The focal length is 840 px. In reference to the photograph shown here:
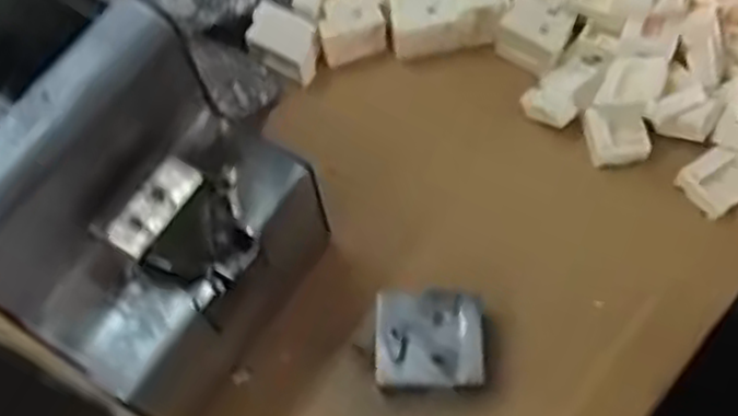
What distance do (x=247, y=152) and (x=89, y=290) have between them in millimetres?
89

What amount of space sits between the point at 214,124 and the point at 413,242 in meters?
0.127

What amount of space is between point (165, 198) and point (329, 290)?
11.5 centimetres

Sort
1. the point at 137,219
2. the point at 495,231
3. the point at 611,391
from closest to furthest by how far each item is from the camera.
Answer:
the point at 137,219, the point at 611,391, the point at 495,231

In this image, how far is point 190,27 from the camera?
462mm

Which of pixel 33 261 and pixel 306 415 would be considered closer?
pixel 33 261

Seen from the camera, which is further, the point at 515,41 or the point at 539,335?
the point at 515,41

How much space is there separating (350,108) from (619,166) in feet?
0.485

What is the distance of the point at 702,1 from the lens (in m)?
0.440

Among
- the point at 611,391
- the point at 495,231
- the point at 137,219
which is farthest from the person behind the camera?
the point at 495,231

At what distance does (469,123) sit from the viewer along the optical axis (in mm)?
462

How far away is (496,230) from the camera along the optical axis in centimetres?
44.0

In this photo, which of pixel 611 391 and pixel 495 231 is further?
pixel 495 231

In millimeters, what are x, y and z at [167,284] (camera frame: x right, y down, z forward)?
(-83, 31, 346)

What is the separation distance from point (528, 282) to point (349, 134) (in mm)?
126

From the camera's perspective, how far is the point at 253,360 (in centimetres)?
41.3

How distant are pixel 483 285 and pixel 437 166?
7.1cm

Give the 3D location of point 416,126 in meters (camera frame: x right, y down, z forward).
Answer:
(0.026, -0.045, 0.463)

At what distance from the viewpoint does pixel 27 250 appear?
0.342 m

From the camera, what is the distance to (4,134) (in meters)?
0.306

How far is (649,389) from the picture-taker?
1.295 feet

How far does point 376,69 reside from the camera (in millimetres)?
473

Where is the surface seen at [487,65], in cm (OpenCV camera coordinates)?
(6.5, -7.8, 46.3)
